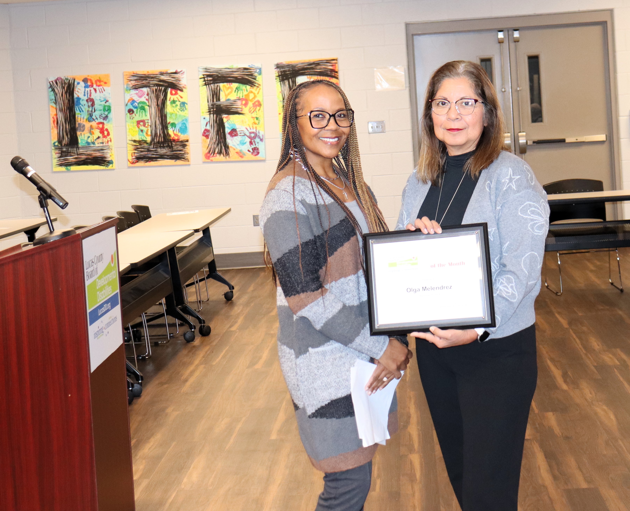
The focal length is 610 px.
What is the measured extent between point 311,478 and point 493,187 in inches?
57.7

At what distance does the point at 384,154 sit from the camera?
6.72m

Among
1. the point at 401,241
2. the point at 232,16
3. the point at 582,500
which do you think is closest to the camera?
the point at 401,241

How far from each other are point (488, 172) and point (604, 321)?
3163 mm

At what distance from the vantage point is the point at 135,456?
266cm

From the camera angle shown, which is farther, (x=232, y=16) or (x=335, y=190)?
(x=232, y=16)

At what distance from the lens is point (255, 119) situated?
6664 mm

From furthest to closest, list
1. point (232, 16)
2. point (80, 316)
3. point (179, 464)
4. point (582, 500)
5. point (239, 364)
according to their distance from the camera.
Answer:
point (232, 16) > point (239, 364) > point (179, 464) > point (582, 500) > point (80, 316)

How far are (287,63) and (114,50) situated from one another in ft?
6.25

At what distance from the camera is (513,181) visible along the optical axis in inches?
54.2

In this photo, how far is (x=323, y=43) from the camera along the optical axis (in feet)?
21.6

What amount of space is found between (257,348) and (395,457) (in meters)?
1.75

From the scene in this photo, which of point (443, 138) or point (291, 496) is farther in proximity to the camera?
point (291, 496)

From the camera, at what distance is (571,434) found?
259 cm

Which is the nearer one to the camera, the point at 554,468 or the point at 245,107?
the point at 554,468

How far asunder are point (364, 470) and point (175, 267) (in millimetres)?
3247

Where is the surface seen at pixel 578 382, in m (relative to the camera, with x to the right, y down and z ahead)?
(1.35, 0.65, 3.14)

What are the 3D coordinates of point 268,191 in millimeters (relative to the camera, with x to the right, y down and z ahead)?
(-106, -147, 1410)

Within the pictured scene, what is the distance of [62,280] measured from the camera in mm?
1544

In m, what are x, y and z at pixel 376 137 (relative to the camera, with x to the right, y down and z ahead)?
(0.68, -1.30, 6.70)

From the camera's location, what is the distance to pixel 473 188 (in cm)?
148

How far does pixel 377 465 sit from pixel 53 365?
55.9 inches

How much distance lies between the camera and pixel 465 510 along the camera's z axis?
4.85 ft
